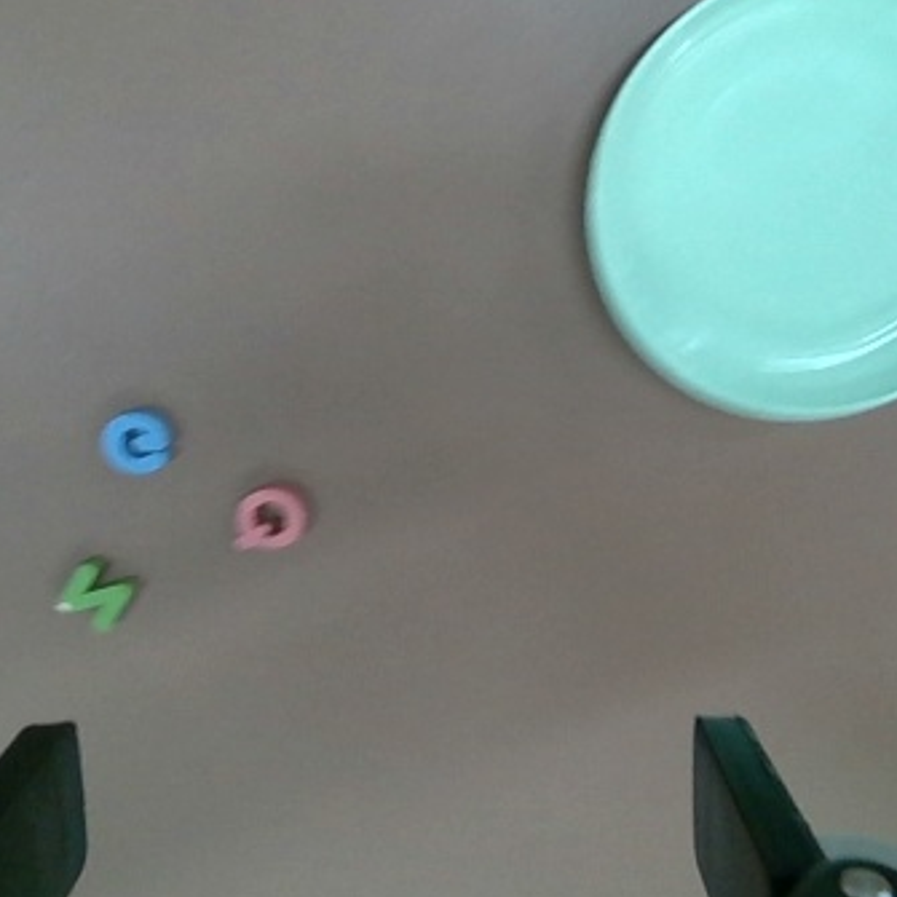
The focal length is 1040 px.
Input: How much distance separates the camera from the green plate near column 828, row 180?
Output: It's about 46.0 cm away.
Input: In order to align with the green plate near column 828, row 180, should the arm translate left or right?
Output: The green plate near column 828, row 180? right.
